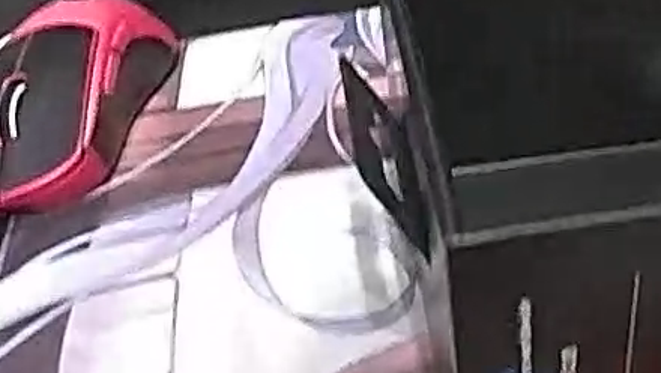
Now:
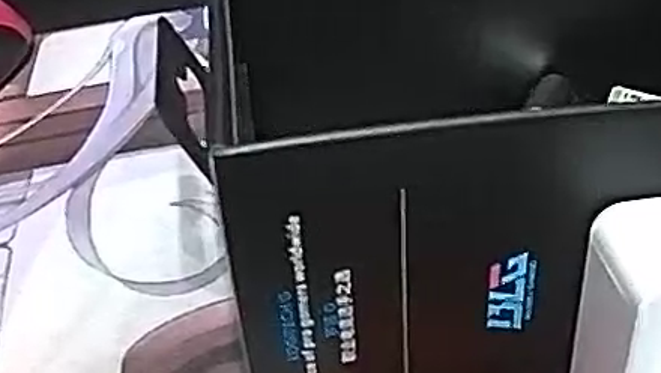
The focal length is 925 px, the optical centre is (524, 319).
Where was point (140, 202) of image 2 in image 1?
[311, 229]
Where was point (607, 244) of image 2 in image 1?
out of view
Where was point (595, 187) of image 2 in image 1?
out of view
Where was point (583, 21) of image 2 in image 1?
out of view
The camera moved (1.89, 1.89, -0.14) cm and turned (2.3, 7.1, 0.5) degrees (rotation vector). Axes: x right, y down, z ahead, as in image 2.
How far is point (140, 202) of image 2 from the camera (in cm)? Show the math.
Same point in image 1: (311, 229)
Lens distortion: too large to triangulate
Estimated depth ≈ 24.4 cm
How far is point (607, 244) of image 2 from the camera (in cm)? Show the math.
Same point in image 1: out of view, so can't triangulate
Estimated depth ≈ 16.0 cm
